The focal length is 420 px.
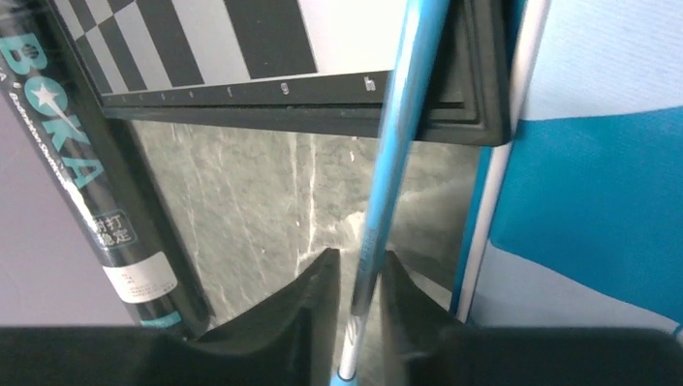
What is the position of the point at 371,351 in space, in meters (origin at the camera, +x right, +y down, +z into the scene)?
(0.015, 0.079, 0.205)

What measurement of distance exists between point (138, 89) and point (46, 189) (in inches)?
13.47

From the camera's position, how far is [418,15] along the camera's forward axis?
7.2cm

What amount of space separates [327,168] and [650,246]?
0.112 metres

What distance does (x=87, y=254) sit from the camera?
0.540m

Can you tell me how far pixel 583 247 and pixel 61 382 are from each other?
0.281ft

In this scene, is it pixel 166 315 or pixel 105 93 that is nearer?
pixel 105 93

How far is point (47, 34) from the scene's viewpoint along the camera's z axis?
306mm

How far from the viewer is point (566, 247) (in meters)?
0.085

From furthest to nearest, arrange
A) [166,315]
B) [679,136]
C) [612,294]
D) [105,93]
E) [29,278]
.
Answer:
[29,278], [166,315], [105,93], [612,294], [679,136]

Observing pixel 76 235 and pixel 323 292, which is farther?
pixel 76 235

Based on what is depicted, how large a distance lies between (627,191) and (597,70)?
2.3 centimetres

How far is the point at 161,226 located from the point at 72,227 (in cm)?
18.7

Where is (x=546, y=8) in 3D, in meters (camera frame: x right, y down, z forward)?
(0.033, -0.030, 0.065)

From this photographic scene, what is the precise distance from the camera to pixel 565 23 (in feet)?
0.209

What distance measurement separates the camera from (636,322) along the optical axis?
79mm

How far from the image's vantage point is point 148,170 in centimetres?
38.4

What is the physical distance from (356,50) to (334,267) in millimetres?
62

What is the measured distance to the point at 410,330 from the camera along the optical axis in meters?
0.076

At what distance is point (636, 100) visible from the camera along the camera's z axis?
0.061 m

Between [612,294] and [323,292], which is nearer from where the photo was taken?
[612,294]

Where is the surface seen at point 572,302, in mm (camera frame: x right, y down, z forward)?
(52, 25, 90)

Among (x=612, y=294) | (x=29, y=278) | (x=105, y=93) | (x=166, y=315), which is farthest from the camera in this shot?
(x=29, y=278)
